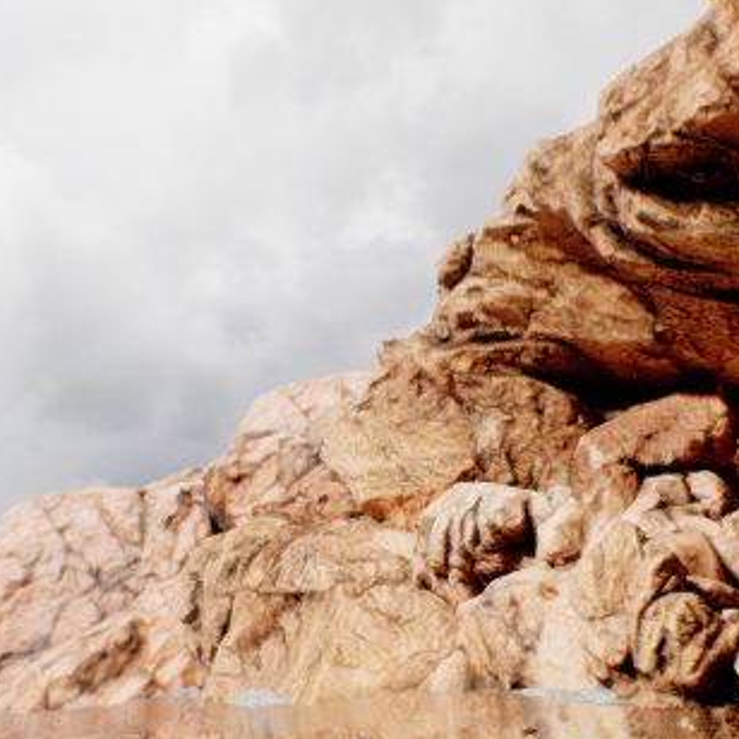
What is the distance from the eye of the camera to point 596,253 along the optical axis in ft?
160

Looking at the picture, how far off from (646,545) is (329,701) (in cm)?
2521

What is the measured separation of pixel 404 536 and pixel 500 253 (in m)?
24.7

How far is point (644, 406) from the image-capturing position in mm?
52009

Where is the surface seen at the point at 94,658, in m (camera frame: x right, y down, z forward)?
(-27.53, 29.25, 72.96)

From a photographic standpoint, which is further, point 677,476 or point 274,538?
point 274,538

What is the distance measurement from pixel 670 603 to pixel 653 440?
14763mm

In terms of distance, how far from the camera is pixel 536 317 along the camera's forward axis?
55.0 metres

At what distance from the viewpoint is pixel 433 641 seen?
52.0m

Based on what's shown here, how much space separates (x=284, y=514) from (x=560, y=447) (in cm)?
2994

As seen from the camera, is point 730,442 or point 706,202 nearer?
point 706,202

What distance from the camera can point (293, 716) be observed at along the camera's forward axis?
44.8 meters

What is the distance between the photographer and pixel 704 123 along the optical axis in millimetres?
35328

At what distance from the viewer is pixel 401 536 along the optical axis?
6437 cm

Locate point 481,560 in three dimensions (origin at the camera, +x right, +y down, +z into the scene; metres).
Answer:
(7.85, 13.77, 52.59)

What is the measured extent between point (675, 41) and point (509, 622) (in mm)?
31240

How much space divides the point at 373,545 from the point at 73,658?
36002mm

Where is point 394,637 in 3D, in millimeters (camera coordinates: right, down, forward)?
(1801, 19576, 52949)

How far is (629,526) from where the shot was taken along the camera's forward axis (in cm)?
3510

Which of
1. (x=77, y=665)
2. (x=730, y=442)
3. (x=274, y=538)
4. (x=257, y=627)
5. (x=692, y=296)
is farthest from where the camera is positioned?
(x=77, y=665)

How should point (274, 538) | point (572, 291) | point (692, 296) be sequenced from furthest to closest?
point (274, 538), point (572, 291), point (692, 296)

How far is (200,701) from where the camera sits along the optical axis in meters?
57.1

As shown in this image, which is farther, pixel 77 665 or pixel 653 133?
pixel 77 665
